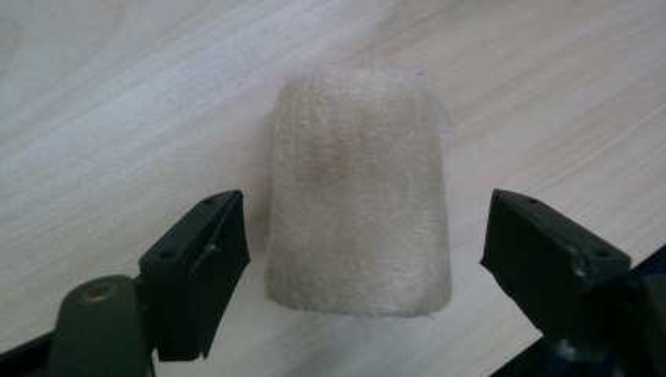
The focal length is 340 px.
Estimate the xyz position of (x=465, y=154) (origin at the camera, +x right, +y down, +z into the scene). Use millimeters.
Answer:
(68, -17, 173)

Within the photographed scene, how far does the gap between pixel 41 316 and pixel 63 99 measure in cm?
8.3

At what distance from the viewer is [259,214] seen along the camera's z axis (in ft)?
0.487

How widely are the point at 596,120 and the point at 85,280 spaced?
0.267 metres

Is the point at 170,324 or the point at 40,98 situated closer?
the point at 170,324

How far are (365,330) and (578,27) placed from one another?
0.198 metres

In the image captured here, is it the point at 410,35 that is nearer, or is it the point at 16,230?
the point at 16,230

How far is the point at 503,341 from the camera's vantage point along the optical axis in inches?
7.57

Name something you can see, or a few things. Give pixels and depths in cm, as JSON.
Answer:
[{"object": "table", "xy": [118, 95], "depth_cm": 12.9}]

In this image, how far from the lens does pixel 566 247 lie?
0.228 feet

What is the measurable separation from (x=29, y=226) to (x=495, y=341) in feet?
0.746

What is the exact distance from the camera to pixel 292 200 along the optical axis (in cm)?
10.4

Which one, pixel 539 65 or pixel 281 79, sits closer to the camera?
pixel 281 79

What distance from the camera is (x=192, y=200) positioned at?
0.140 metres

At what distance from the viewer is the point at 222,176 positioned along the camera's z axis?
0.468 feet

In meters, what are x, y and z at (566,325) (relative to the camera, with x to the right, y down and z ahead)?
(0.048, 0.028, 0.069)

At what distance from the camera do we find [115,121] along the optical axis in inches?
5.10

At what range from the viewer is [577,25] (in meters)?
0.183
